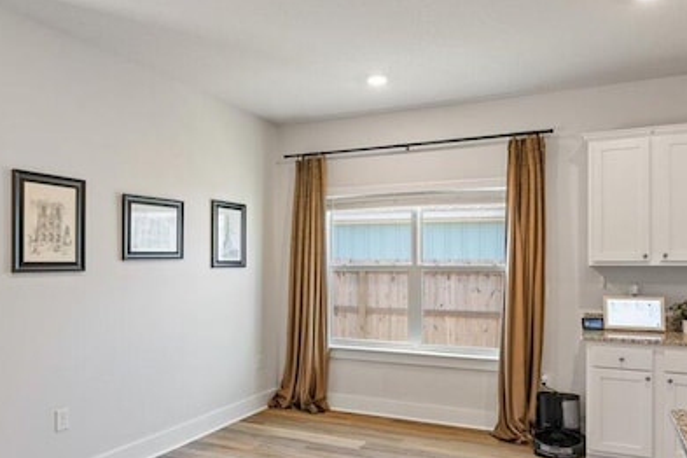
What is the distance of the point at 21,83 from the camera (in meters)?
3.18

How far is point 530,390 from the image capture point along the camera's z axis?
4.26 metres

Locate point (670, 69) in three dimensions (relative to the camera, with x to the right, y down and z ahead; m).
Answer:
(2.24, -1.09, 3.90)

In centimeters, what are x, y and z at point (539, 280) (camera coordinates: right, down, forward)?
(152, 41, 430)

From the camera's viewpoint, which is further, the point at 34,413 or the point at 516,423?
the point at 516,423

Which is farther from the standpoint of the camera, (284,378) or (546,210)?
(284,378)

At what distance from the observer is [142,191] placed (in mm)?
3941

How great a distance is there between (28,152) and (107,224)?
651 millimetres

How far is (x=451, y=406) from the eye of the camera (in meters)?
4.66

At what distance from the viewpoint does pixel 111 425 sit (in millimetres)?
3610

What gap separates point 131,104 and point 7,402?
2024 mm

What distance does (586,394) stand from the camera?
384cm

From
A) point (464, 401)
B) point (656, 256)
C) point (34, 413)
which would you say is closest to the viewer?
point (34, 413)

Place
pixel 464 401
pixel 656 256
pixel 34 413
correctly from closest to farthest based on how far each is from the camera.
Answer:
pixel 34 413, pixel 656 256, pixel 464 401

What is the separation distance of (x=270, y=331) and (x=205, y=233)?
1.32 m

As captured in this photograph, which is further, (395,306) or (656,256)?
(395,306)

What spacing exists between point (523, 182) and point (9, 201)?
3.51 m

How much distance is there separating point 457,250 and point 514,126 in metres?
1.12

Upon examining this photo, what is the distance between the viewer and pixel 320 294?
5.15 m

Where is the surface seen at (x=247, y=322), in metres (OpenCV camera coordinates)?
(-0.87, 0.86, 5.07)

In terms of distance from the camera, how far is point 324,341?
16.9ft

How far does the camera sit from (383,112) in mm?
5047

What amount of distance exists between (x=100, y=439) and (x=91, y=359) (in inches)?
21.0
